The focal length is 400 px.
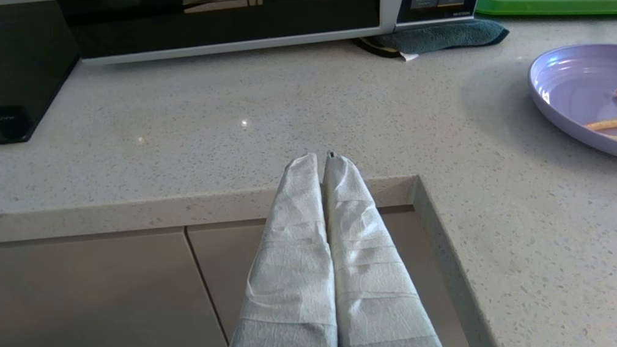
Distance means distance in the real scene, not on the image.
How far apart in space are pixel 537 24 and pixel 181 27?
0.461m

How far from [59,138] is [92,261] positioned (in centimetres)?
13.8

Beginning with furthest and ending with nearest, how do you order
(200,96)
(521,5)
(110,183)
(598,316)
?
(521,5), (200,96), (110,183), (598,316)

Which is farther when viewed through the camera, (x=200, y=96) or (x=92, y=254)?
(x=200, y=96)

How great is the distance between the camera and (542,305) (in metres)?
0.257

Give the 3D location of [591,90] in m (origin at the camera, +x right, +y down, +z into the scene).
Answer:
(0.287, -0.084, 0.424)

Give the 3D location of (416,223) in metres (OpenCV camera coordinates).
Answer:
(0.094, 0.044, 0.355)

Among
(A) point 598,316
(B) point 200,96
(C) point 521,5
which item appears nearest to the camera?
(A) point 598,316

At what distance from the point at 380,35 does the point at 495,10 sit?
18.4 centimetres

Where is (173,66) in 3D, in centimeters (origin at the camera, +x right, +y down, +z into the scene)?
(-17.4, -13.7, 49.9)

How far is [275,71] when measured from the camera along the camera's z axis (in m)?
0.481

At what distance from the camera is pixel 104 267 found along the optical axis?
0.367 m

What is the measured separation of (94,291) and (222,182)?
0.635ft

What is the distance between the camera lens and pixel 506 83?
444mm

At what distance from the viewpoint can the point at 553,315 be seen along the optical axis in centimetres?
25.1

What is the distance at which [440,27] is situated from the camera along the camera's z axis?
1.642 feet

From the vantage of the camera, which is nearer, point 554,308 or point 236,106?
point 554,308

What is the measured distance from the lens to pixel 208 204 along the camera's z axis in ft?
1.085

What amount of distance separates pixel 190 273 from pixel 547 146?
35.7 cm

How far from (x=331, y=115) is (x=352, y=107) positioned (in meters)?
0.027

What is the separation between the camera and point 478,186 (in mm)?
333

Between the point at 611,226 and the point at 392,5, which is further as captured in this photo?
the point at 392,5

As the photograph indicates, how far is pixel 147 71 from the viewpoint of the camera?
49.3 centimetres
